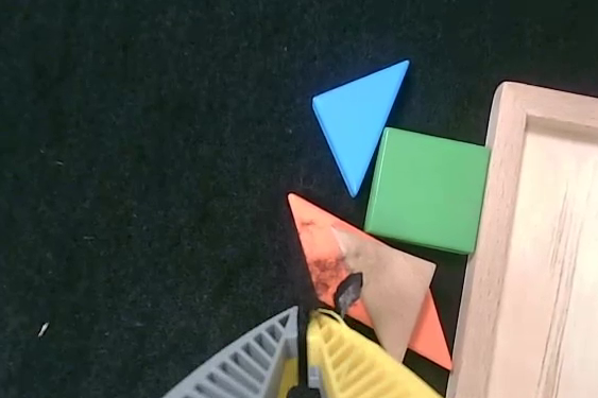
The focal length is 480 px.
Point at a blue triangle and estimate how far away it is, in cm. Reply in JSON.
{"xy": [353, 111], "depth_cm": 15.5}
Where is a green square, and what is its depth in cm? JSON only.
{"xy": [426, 201], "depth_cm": 15.2}
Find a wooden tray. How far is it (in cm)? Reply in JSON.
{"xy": [565, 377], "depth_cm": 15.4}
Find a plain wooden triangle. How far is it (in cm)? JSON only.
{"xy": [397, 276], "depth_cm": 14.5}
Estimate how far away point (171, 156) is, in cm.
15.5
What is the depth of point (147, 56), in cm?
15.8
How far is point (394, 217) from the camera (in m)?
0.151
